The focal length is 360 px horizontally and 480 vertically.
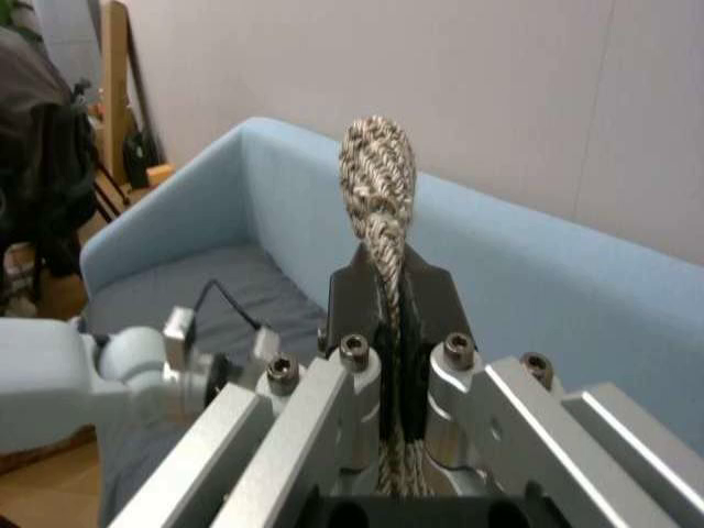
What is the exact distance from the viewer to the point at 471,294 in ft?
2.17

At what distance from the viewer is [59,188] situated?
158.8 cm

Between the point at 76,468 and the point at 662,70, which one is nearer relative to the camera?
the point at 662,70

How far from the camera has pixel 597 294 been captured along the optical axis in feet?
1.61

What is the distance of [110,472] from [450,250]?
0.74m

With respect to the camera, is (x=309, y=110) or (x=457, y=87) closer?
(x=457, y=87)

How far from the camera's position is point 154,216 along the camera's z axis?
1261 mm

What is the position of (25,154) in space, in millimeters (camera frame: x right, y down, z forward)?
(-1304, -328, 1437)

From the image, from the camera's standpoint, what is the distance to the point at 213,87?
1.91m

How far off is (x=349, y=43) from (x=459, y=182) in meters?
0.45

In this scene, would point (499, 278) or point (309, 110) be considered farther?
point (309, 110)

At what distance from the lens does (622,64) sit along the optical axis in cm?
52.5

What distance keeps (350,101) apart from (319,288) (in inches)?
16.93

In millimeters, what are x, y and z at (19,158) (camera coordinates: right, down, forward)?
(-1323, -313, 1429)

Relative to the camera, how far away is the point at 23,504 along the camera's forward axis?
43.32 inches

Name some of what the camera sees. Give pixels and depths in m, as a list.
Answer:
- knit (380, 193): 0.125 m

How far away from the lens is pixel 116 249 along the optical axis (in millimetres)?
1209

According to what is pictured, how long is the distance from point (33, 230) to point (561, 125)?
200.0 cm
